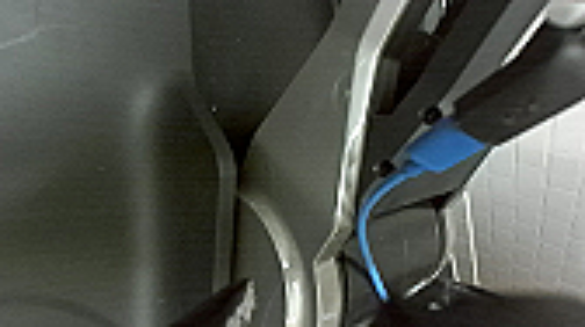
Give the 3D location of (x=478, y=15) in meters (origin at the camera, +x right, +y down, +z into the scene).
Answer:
(0.073, -0.060, 0.120)

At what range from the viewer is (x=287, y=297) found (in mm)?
154

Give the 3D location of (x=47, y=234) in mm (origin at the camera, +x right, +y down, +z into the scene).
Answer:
(-119, 31, 153)

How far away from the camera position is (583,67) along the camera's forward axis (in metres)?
0.070

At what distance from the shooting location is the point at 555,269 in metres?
1.234

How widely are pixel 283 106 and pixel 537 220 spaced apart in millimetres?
1313

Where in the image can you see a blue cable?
[363, 227]

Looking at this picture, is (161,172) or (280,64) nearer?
(161,172)

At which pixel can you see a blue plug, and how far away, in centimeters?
(443,147), 9.8 centimeters

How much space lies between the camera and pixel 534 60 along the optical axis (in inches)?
2.90

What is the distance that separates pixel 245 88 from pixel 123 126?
11.2cm

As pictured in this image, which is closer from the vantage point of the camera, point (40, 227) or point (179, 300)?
point (40, 227)

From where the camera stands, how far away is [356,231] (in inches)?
5.85

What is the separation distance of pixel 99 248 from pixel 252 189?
0.290 feet

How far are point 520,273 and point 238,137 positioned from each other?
163.1cm

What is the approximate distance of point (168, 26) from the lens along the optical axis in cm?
18.4

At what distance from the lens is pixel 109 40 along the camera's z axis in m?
0.164

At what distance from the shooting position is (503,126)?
88 millimetres
